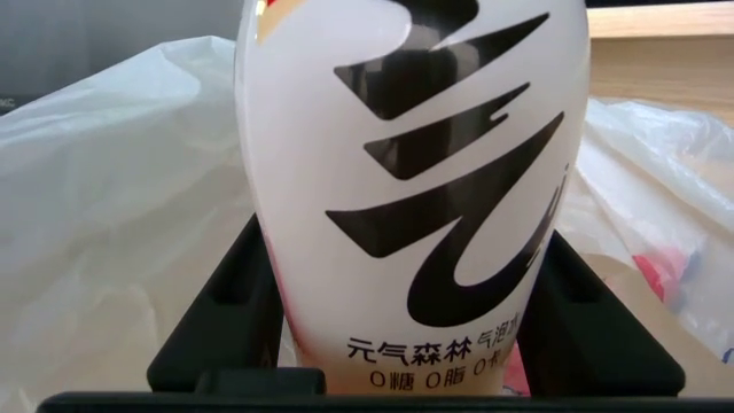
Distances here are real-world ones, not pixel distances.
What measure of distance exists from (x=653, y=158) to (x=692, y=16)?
0.188m

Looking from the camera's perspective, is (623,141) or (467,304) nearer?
(467,304)

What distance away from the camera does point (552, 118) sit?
59 mm

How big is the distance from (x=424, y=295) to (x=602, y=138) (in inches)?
4.80

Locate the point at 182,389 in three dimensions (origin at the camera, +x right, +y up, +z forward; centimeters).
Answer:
(-3.1, -3.1, 6.2)

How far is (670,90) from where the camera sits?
28.7 cm

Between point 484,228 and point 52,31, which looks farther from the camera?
point 52,31

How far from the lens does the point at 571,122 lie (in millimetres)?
62

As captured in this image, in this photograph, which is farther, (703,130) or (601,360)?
(703,130)

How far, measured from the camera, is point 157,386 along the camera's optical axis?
6.2 cm

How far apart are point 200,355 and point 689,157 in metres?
0.173

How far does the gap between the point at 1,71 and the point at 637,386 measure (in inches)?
18.12

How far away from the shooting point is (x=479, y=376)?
8.2 cm

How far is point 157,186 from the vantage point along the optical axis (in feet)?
0.345

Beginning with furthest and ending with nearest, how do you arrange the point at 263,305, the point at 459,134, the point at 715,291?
the point at 715,291 > the point at 263,305 > the point at 459,134

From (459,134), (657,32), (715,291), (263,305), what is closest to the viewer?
(459,134)

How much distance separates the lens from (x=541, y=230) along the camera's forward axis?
2.74 inches

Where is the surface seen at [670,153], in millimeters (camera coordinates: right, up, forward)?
(116, 20, 139)

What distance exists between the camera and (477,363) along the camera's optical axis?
0.258 ft

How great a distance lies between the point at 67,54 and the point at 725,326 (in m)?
0.442

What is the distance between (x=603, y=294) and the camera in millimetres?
80

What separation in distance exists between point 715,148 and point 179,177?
0.601ft

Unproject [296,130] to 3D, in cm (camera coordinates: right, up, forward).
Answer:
(-1.1, 1.2, 5.8)
